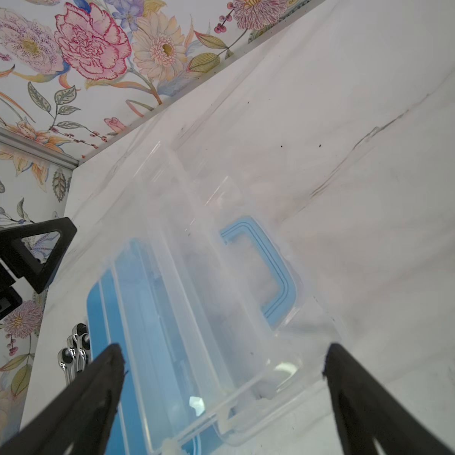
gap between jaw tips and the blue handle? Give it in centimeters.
Approximately 25.9 cm.
